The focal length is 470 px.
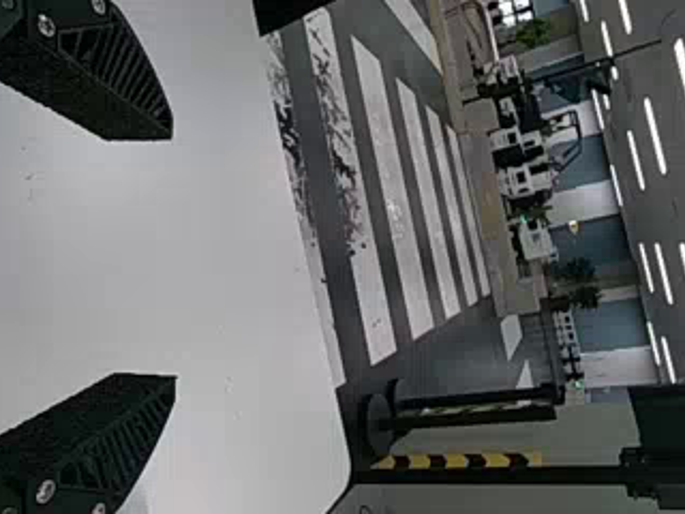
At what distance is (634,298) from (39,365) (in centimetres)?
1563.9

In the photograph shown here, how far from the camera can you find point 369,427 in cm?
233.6

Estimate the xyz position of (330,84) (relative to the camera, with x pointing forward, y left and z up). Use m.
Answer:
(2.857, 0.073, 1.064)

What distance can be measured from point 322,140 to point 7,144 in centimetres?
232.4

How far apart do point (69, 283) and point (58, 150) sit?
11.2 cm

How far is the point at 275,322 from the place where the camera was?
1.963 ft

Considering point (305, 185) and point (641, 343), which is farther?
point (641, 343)

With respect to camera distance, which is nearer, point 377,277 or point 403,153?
point 377,277

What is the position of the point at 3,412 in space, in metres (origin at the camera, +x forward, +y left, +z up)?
(0.312, 0.229, -0.105)

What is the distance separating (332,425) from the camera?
67.1cm

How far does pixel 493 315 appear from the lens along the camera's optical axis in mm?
6066

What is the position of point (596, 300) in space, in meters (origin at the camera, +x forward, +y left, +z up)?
(13.758, -7.541, -1.306)

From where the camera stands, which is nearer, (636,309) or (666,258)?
(666,258)

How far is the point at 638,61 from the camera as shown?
7.243m

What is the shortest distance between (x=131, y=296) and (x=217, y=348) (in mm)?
116

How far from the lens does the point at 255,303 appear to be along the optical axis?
0.573m

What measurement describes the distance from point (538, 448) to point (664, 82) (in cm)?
611.4

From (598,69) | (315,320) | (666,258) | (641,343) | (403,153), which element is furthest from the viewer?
(641,343)

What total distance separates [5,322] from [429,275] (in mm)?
3660

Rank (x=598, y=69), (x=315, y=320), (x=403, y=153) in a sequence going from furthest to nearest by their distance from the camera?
(x=598, y=69) > (x=403, y=153) > (x=315, y=320)

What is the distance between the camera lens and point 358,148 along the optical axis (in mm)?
3056

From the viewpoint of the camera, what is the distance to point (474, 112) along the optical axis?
6485 mm

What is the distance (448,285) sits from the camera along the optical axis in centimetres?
434.7
